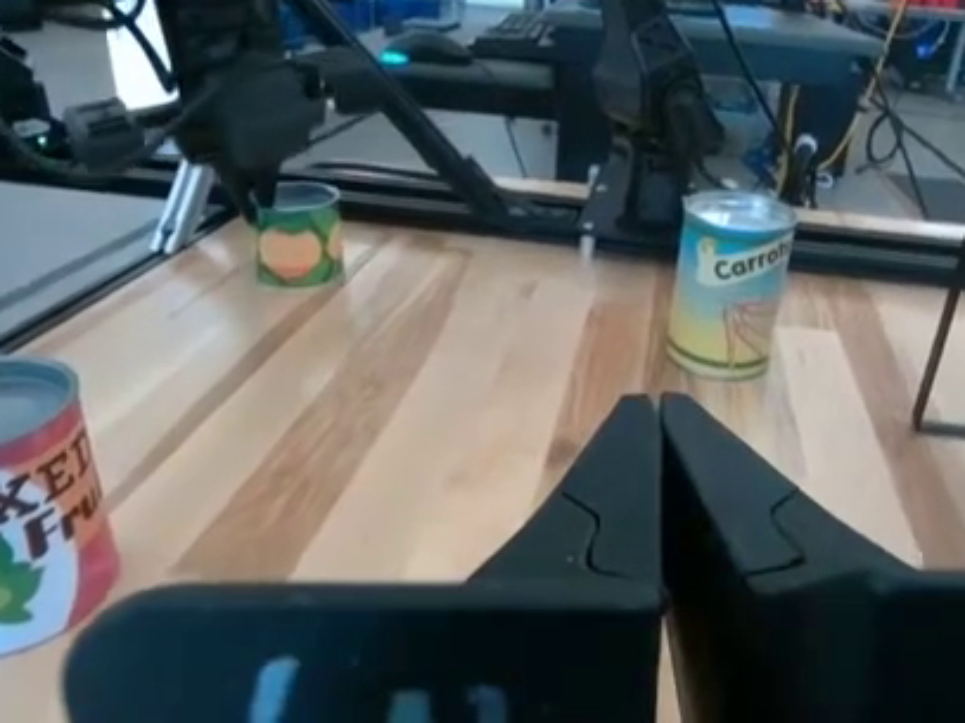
The width of the can at (738, 224) is 6 centimeters.
Measured end to end, the can at (738, 224) is approximately 11 centimeters.
The camera is separated from the can at (738, 224) by 43 centimeters.
